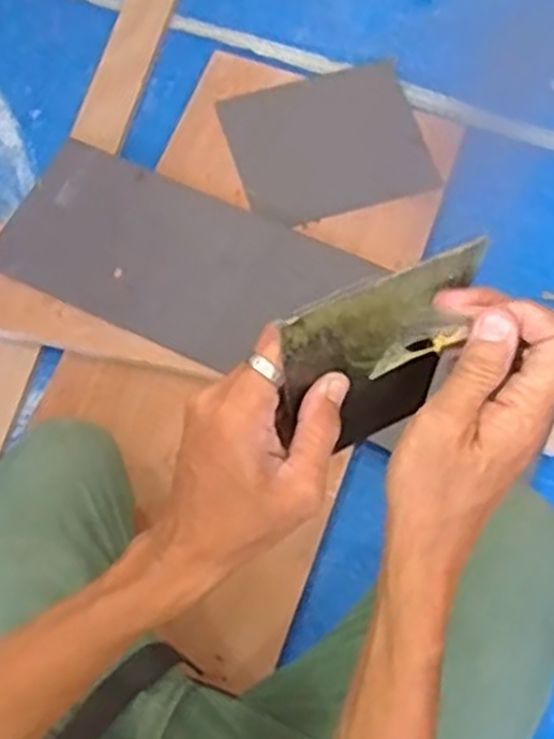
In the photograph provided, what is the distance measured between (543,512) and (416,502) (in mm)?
275

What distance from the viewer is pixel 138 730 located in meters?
0.520

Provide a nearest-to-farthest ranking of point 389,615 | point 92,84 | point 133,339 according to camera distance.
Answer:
point 389,615, point 133,339, point 92,84

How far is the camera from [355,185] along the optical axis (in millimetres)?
1063

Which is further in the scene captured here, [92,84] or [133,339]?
[92,84]

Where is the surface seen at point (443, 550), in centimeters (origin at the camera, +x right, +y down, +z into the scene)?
(7.6, 8.4, 38.9)

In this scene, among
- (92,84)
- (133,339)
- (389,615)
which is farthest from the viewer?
(92,84)

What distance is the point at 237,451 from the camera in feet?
1.279

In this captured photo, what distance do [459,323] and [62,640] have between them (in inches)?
9.71

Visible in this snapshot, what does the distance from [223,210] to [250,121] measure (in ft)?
0.461

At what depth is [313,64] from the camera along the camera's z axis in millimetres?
1153

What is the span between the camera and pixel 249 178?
3.469 feet

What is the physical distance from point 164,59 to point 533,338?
0.895 meters

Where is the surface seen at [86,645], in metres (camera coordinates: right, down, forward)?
(-0.093, 0.134, 0.401)

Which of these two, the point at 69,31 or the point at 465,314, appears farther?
the point at 69,31

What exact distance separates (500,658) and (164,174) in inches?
27.90

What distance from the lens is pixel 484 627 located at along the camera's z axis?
0.578 metres

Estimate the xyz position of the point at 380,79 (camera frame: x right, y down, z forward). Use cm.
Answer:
(13.5, -37.6, 114.4)

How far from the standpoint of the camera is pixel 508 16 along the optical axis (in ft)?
3.997

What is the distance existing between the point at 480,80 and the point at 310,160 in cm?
26.7

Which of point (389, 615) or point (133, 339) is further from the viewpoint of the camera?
point (133, 339)

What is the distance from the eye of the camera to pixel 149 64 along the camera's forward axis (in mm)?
1144

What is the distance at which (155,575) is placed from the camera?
1.329 ft
